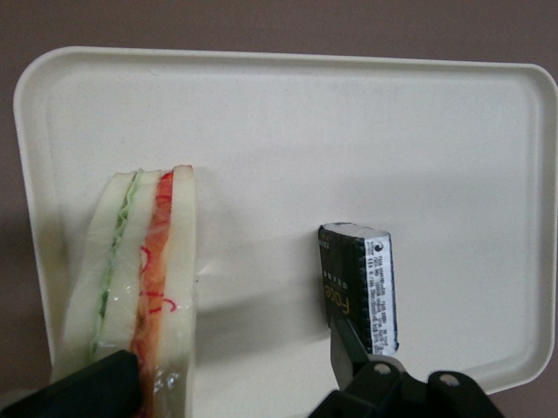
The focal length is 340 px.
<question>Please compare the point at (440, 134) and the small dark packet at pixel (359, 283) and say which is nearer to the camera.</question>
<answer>the small dark packet at pixel (359, 283)</answer>
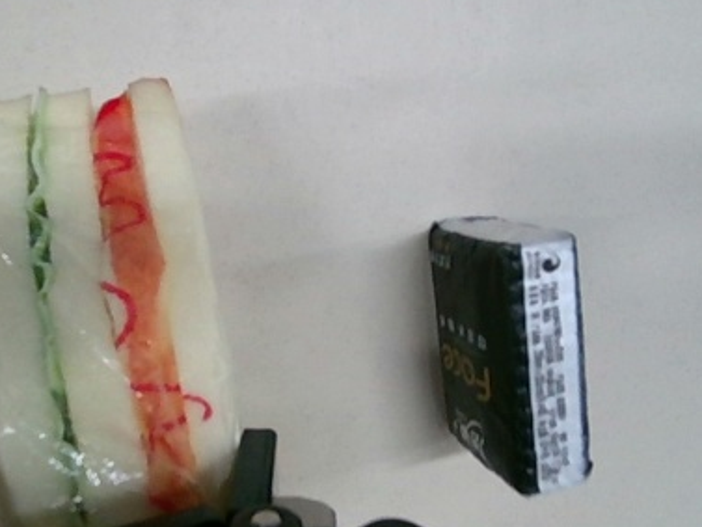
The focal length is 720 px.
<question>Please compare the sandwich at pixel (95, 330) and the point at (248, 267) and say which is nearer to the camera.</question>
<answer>the sandwich at pixel (95, 330)</answer>
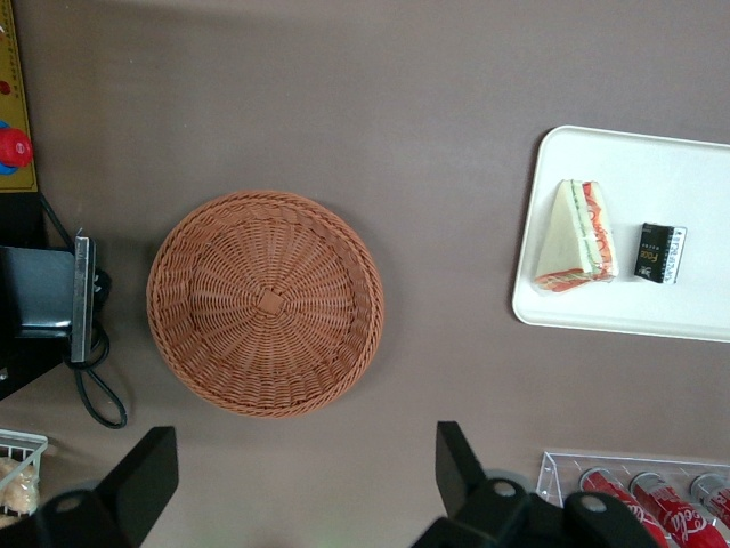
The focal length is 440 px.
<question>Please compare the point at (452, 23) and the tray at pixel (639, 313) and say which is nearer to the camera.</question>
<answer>the point at (452, 23)</answer>
